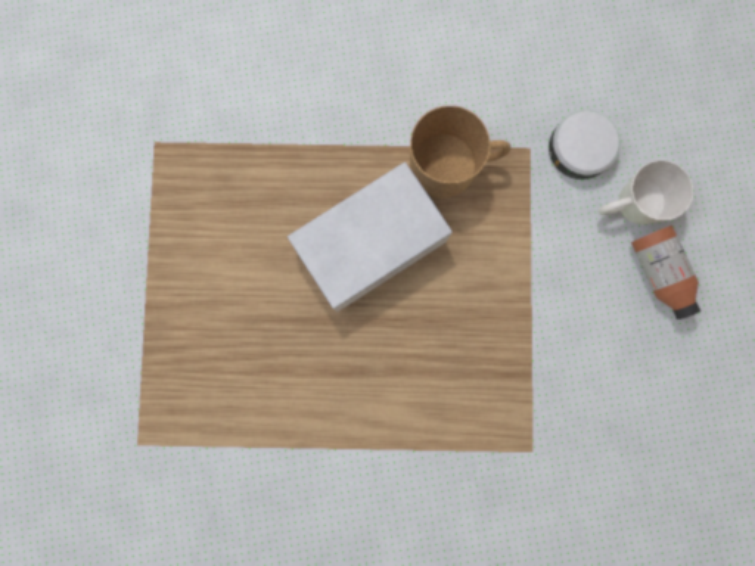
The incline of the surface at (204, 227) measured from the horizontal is 0 deg.
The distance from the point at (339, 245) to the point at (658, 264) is 0.388 metres.
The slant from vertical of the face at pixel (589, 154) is 90 deg.
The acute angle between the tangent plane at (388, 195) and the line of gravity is 90 deg.
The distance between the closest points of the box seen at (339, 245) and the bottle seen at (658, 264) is 0.230 metres.
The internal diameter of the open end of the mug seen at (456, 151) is 0.091 metres.
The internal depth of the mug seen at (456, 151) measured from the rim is 0.086 metres.
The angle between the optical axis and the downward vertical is 6 deg.
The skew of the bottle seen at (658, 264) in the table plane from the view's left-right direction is 68 deg.
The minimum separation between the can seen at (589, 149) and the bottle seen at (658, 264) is 0.096 metres.
